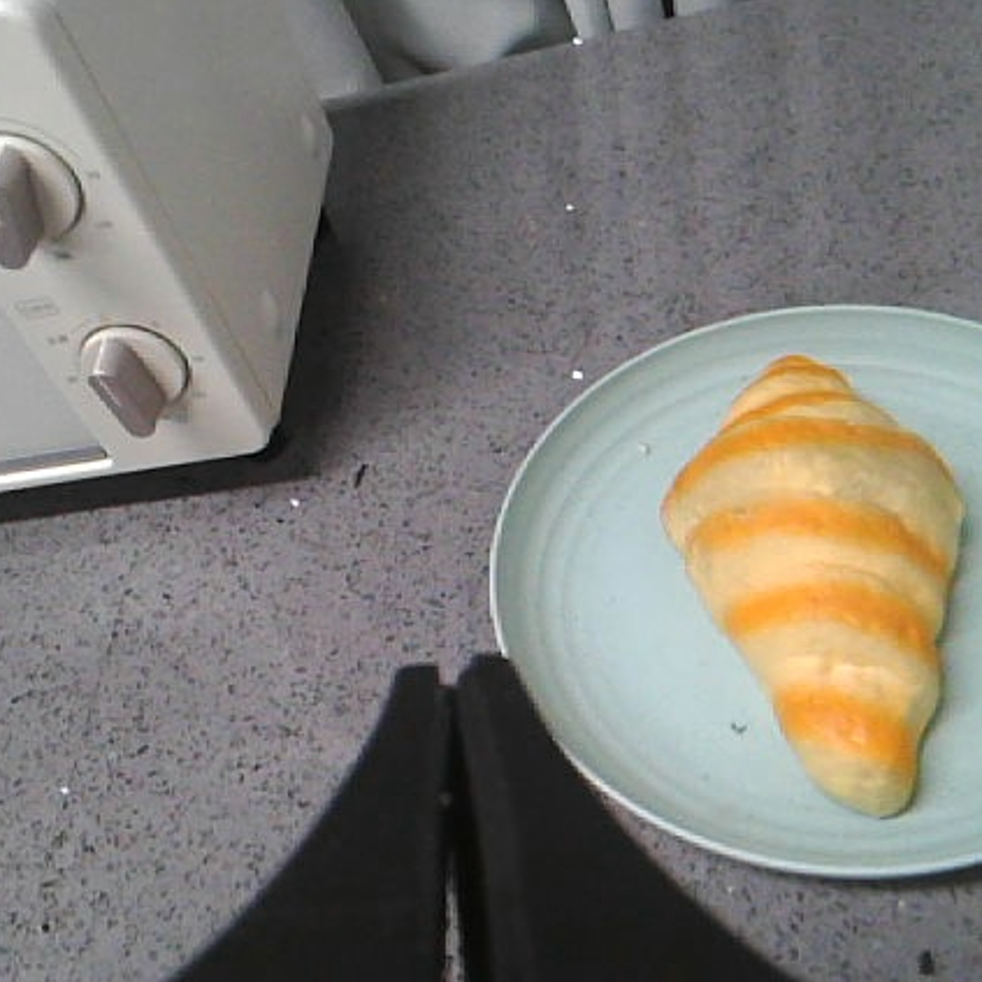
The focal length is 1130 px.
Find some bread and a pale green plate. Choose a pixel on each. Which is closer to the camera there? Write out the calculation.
Bread: at (820, 567), depth ~ 30.9 cm
Pale green plate: at (616, 651), depth ~ 35.3 cm
Comparison: 30.9 < 35.3
Closer to the camera: bread
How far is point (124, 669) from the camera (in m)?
0.405
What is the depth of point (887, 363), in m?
0.389
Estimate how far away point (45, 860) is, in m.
0.360
